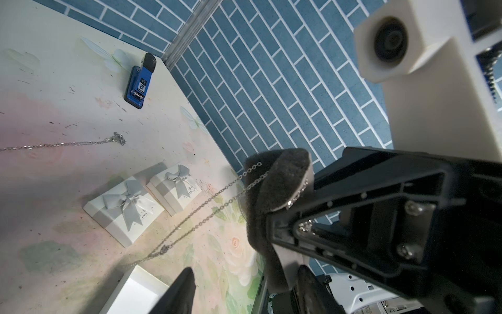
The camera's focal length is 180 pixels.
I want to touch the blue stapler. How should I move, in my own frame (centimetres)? It needs 23.0 centimeters to the left, 8.0 centimeters up and 36.5 centimeters forward.
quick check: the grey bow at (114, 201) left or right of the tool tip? The answer is left.
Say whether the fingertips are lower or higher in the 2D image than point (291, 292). In the 2D image, the fingertips appear higher than point (291, 292).
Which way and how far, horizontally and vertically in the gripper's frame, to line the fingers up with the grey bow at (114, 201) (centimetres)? Aligning the claw with the grey bow at (114, 201) in gripper coordinates takes 17.6 centimeters to the left and 5.5 centimeters down.
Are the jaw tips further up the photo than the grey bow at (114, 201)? No.
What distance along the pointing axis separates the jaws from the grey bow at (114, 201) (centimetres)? 13.0 centimeters along the approach axis.
